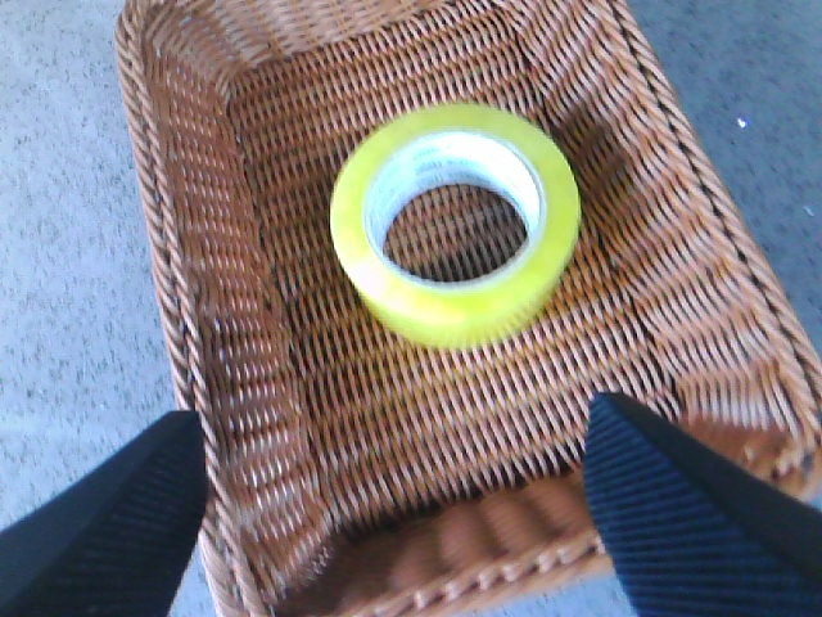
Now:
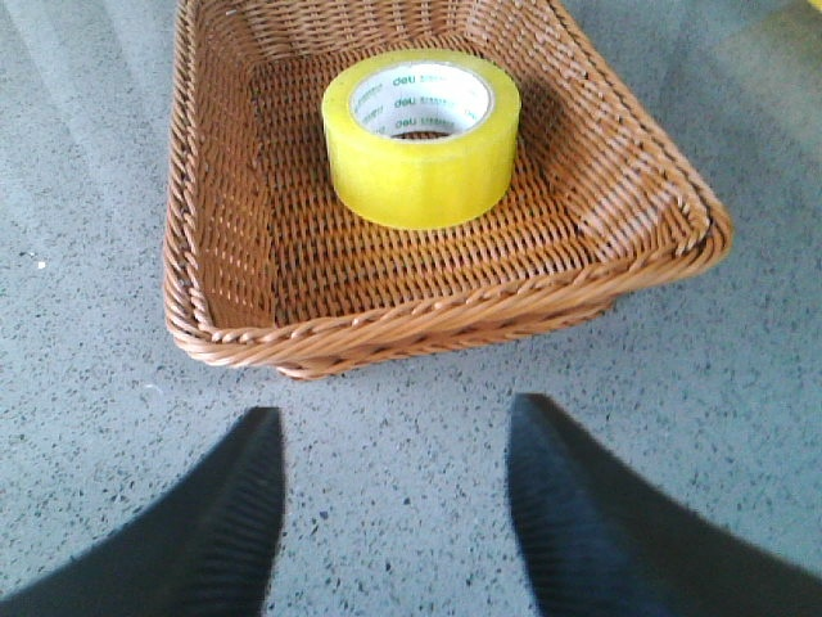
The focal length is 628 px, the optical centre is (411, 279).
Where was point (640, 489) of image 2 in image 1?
on the gripper
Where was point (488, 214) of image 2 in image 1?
[540, 313]
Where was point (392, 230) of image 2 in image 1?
[431, 349]
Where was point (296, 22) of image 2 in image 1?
[270, 16]
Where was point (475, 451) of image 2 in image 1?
out of view
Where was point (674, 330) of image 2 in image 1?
hidden
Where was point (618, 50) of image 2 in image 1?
out of view
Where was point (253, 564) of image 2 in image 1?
on the gripper
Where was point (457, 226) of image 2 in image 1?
[505, 336]
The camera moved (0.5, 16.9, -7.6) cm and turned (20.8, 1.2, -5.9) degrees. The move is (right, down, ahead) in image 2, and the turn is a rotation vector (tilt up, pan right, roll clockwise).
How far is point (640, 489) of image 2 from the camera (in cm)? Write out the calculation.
Match in image 1: it moves with the camera, so can't triangulate
Depth by eye ≈ 8.3 cm
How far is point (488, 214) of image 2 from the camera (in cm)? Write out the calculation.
Match in image 1: (540, 313)
Lens distortion: small
Corrected for the turn = (540, 313) rotated by (-20.8, -1.2, 5.9) degrees = (521, 571)
Parallax in y = 571 - 214 = 357 px
Pixels from centre = 571 - 279 = 292 px
Depth = (focal length × move down - pixels from centre × move ahead) / parallax = (628 × 16.9 - 292 × (-7.6)) / 357 = (10613.2 - (-2219.2)) / 357 = 12832.4 / 357 = 35.9 cm
